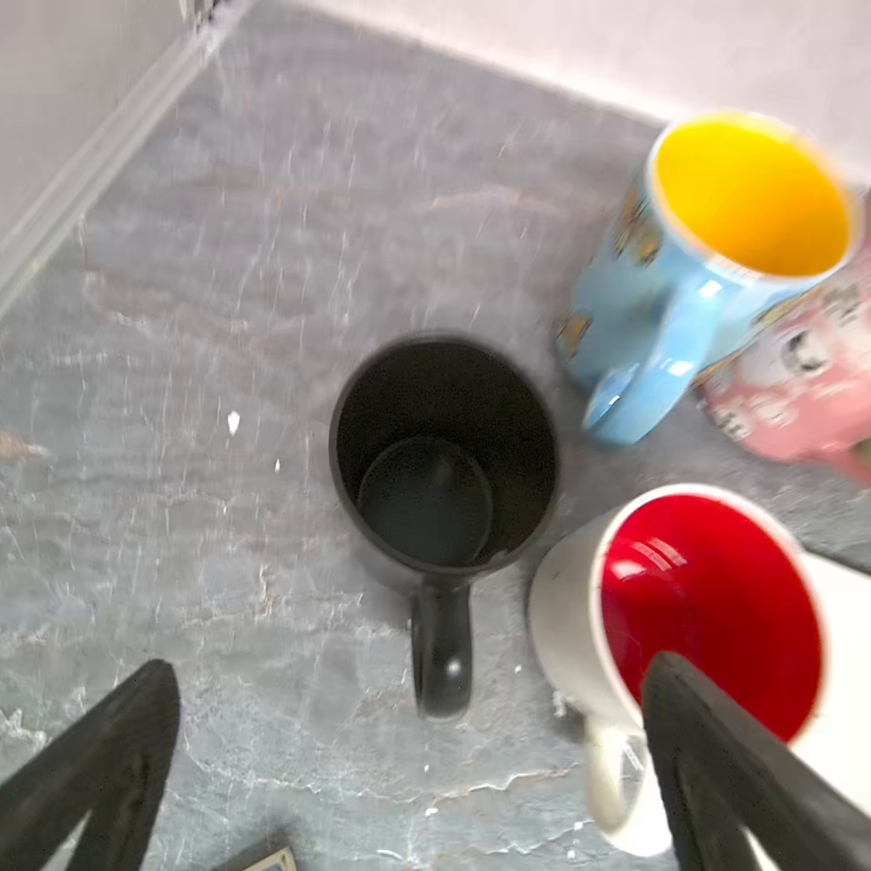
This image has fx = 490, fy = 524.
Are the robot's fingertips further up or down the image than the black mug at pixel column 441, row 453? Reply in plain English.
The robot's fingertips are further down in the image.

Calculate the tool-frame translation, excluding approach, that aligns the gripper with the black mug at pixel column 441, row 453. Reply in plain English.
The gripper should go 1.5 centimeters right and 4.4 centimeters down.

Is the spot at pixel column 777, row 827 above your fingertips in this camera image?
No.

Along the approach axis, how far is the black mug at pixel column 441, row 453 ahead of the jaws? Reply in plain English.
That'd be 16.0 centimeters.

